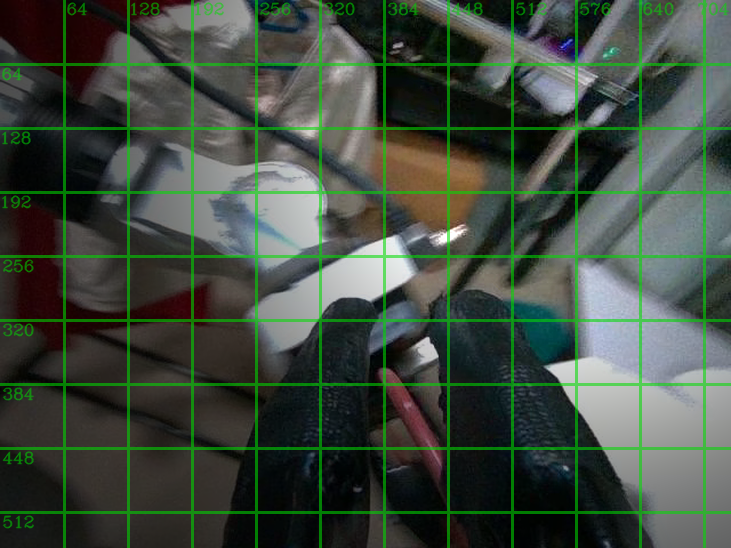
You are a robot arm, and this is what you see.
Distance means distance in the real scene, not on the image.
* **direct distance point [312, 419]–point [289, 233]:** 14.6 centimeters.
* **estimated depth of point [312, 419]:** 6.1 centimeters.
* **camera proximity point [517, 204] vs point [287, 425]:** Point [287, 425].
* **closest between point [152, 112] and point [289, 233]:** Point [289, 233].
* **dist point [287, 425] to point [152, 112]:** 54.0 centimeters.
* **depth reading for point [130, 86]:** 49.0 centimeters.
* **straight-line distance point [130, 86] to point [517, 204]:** 50.3 centimeters.
